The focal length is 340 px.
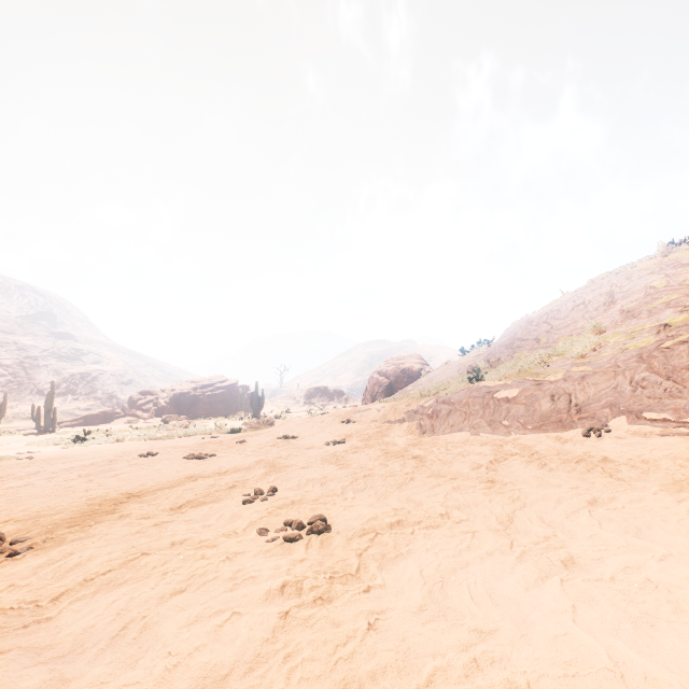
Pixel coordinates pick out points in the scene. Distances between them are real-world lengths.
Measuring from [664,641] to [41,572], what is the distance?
402 centimetres

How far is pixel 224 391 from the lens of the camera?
3950cm

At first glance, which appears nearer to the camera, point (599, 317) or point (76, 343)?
point (599, 317)

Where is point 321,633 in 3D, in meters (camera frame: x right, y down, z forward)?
(-0.12, 1.49, 1.77)

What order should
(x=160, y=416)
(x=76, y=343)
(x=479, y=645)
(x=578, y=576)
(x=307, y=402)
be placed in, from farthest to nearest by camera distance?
(x=76, y=343), (x=307, y=402), (x=160, y=416), (x=578, y=576), (x=479, y=645)

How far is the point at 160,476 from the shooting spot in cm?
623

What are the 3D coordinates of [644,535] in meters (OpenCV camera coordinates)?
(2.33, 1.48, 2.67)

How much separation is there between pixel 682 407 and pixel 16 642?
300 inches

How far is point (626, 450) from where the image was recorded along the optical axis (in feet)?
15.2

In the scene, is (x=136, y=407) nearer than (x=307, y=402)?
Yes

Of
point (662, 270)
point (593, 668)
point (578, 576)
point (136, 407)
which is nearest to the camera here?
point (593, 668)

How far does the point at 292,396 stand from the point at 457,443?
4526 cm

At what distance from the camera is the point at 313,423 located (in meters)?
12.8

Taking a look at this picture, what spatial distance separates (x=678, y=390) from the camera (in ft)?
17.8

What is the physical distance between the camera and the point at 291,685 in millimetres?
1471

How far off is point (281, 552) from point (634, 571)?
2.46 meters

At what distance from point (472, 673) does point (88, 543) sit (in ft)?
11.1

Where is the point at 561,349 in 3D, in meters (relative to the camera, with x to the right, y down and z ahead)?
(5.57, 0.12, 8.85)

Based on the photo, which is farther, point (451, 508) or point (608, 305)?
point (608, 305)

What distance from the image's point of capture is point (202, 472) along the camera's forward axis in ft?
20.8

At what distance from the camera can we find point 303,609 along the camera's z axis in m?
1.97

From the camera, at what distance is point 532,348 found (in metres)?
11.2

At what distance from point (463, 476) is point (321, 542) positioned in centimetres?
267
